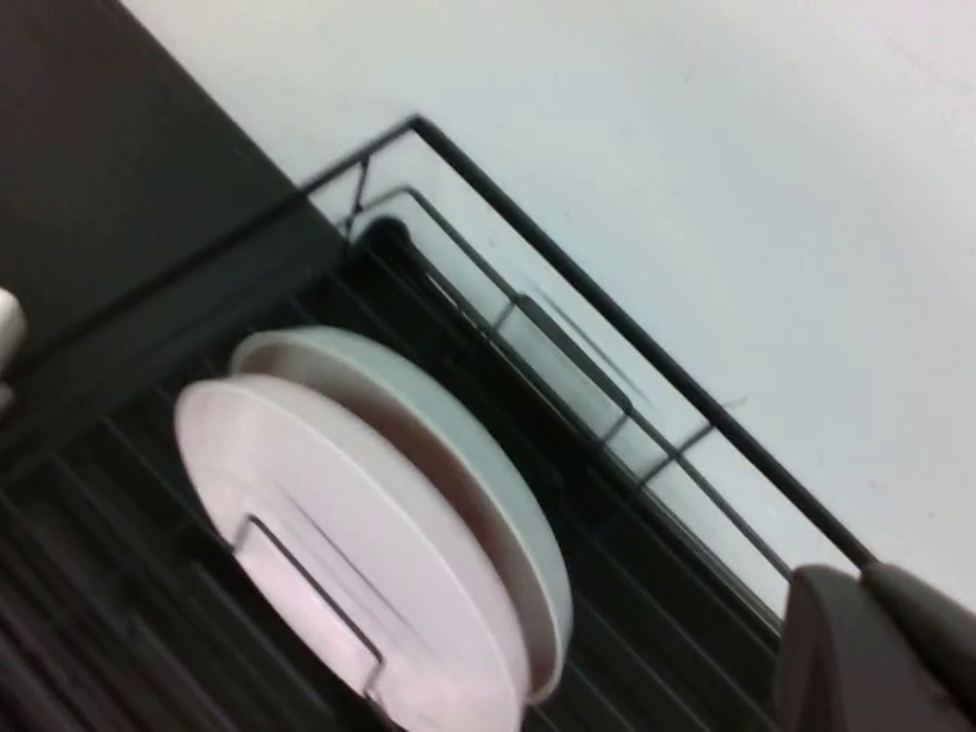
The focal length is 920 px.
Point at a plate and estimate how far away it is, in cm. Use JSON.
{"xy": [346, 366], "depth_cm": 33.9}
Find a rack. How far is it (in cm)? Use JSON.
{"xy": [138, 629], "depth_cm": 43.9}
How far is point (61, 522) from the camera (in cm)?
44.8
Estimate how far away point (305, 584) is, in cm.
39.0
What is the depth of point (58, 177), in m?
0.530
